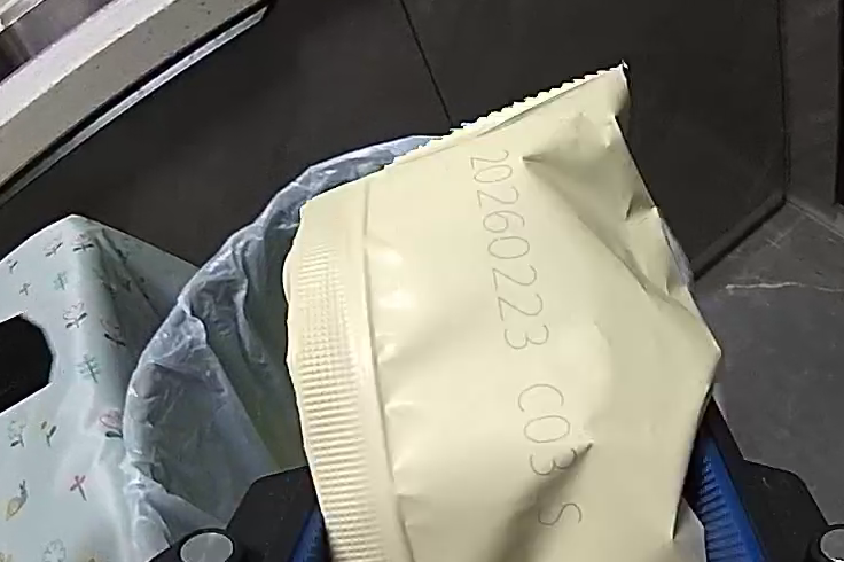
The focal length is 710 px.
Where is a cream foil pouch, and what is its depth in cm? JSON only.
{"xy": [500, 348], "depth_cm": 9.5}
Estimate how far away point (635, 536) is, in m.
0.085
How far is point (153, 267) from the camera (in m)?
0.458
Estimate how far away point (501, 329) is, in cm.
9.7
